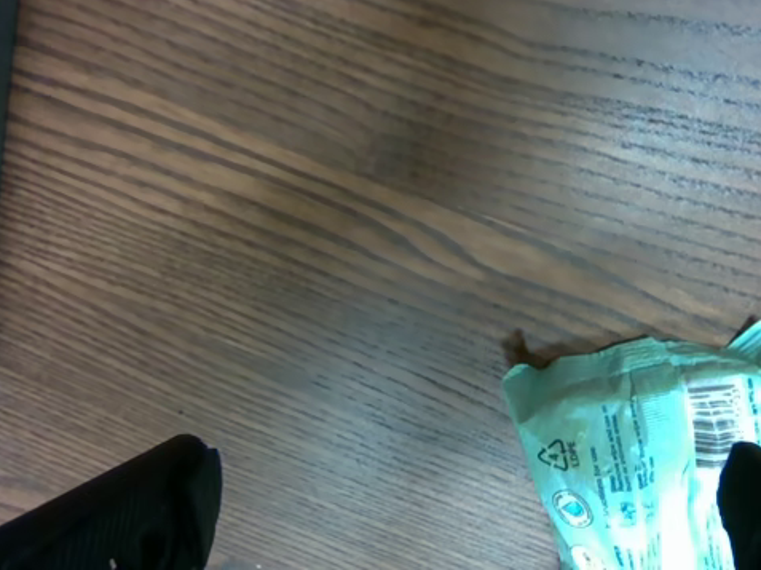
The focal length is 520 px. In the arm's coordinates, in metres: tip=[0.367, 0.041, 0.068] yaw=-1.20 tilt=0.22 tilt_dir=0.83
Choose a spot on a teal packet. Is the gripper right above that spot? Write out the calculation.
Teal packet: pixel (634, 415)
Spot straight below the gripper: (478, 329)
Error right in the image ≈ 0.046 m
Error up in the image ≈ -0.017 m
Image right, in the arm's axes = (cos(yaw), sin(yaw)) = (cos(-1.20), sin(-1.20)) = (0.362, -0.932)
Image up, in the arm's axes = (-sin(yaw), cos(yaw)) = (0.932, 0.362)
Move = error right × image right + error up × image up = 0.046 × (0.362, -0.932) + (-0.017) × (0.932, 0.362) = (0.001, -0.049) m
New position = tip + move = (0.367, 0.041) + (0.001, -0.049) = (0.368, -0.008) m
Distance to move = √(0.001² + (-0.049)²) = 0.049 m
Lined up (within 0.02 m)? 0.049 ≥ 0.02, so no
